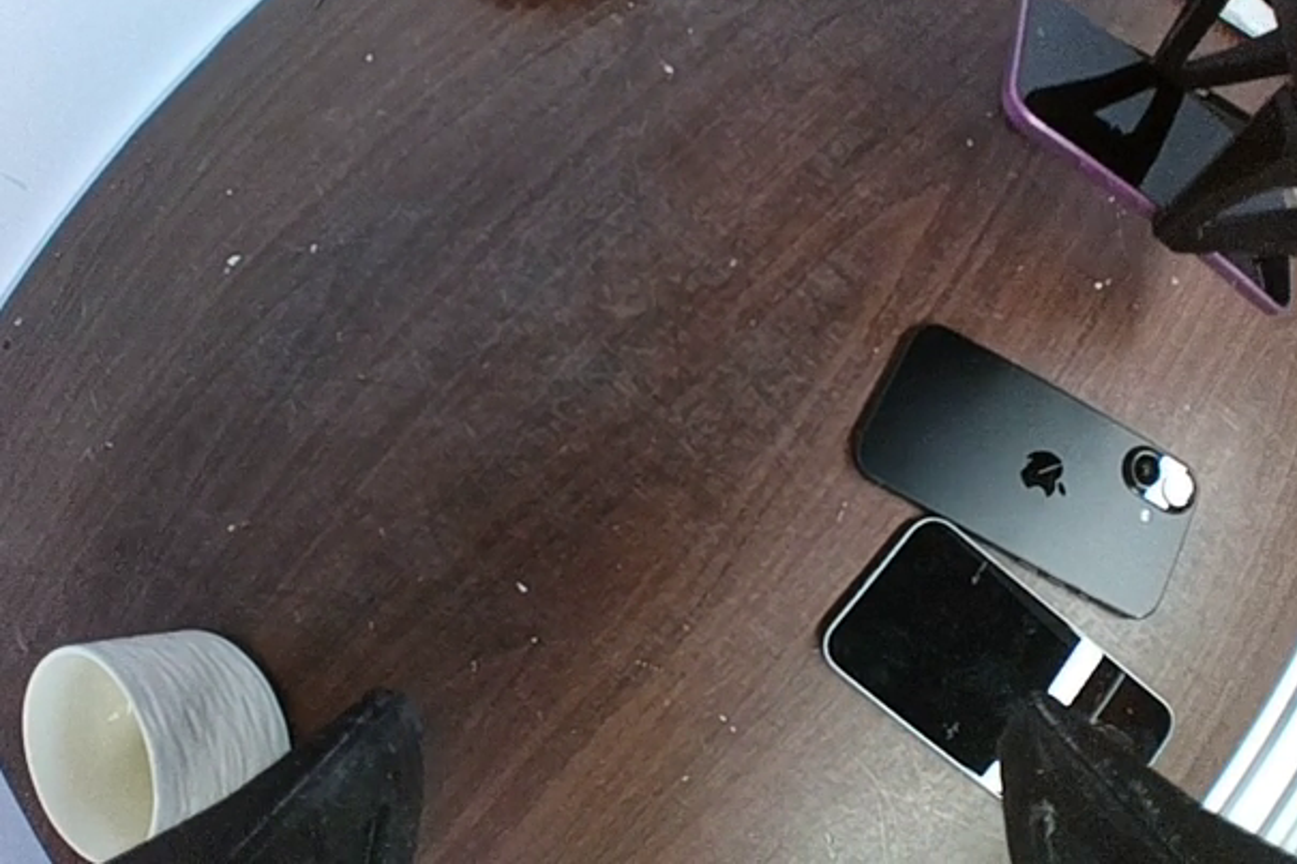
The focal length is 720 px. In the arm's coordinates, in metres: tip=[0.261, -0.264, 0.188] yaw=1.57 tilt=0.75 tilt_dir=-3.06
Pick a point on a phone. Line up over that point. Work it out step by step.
Phone: at (940, 637)
Spot straight below the gripper: (748, 660)
Error right in the picture ≈ 0.073 m
Error up in the picture ≈ 0.006 m
Picture right, in the arm's axes = (cos(yaw), sin(yaw)) = (cos(1.57), sin(1.57)) = (0.001, 1.000)
Picture up, in the arm's axes = (-sin(yaw), cos(yaw)) = (-1.000, 0.001)
Move = error right * picture right + error up * picture up = 0.073 * (0.001, 1.000) + 0.006 * (-1.000, 0.001) = (-0.006, 0.073) m
New position = tip + move = (0.261, -0.264) + (-0.006, 0.073) = (0.255, -0.191) m
Length of the move = sqrt((-0.006)^2 + 0.073^2) = 0.073 m
Lined up already (within 0.02 m)? 0.073 >= 0.02, so no
